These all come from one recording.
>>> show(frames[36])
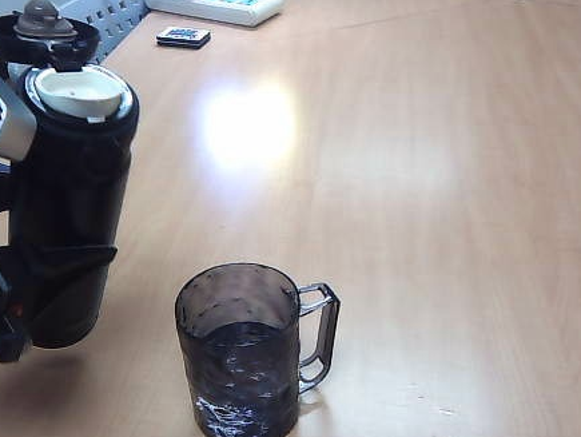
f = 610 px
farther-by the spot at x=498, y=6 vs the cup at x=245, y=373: 0.797m
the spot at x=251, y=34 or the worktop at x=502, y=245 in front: The worktop at x=502, y=245
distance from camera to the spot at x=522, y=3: 1.155m
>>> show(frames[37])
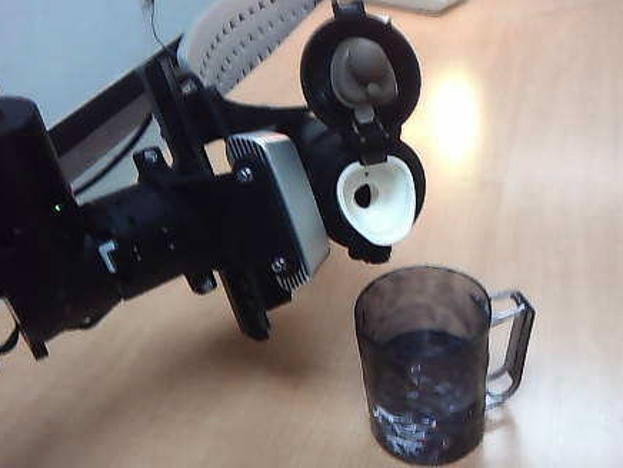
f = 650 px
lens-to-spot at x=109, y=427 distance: 0.449m
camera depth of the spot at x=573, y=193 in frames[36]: 0.635m
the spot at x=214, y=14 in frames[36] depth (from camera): 1.156m
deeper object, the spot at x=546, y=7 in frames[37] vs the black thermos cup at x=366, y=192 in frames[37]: The spot at x=546, y=7 in frames[37]
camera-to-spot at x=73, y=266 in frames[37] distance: 0.336m
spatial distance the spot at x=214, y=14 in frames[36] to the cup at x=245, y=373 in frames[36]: 0.938m
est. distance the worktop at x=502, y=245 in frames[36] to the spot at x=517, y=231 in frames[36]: 0.028m
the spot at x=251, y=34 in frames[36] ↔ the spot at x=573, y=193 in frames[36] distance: 0.659m
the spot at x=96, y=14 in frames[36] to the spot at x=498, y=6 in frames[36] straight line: 0.743m
